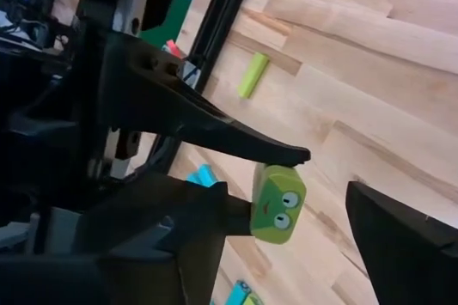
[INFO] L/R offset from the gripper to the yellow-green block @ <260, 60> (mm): 22 left
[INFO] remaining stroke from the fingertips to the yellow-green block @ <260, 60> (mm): 382
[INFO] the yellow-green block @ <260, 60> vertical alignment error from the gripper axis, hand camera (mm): 30 up
